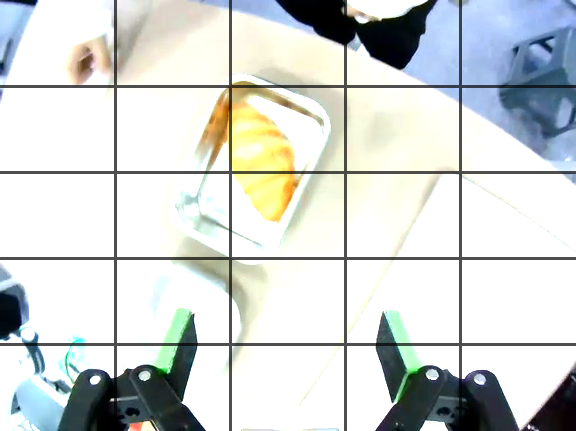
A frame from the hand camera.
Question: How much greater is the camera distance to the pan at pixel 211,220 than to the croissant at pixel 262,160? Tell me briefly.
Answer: Estimated 2.7 inches.

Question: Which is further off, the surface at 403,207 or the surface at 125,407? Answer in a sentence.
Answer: I think the surface at 403,207.

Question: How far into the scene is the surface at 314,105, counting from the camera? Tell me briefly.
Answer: Estimated at 12.1 inches.

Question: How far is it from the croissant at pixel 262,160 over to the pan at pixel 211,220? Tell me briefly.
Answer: roughly 4.5 inches

